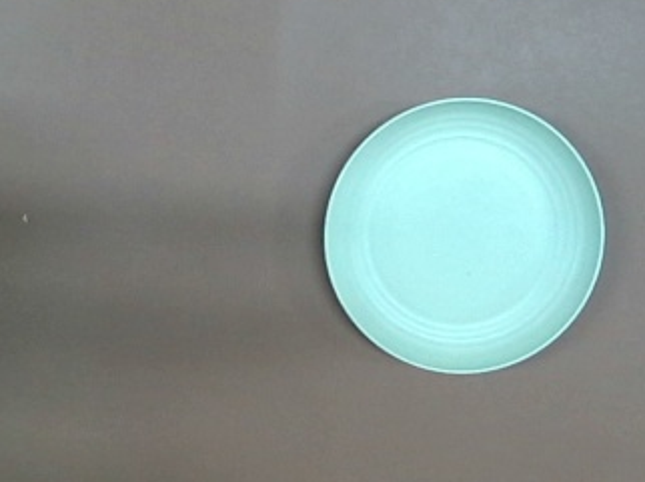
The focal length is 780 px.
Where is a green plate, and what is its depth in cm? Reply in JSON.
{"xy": [463, 225], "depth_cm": 63.5}
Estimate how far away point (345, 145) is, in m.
0.63
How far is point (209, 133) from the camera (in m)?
0.63
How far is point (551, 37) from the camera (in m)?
0.62
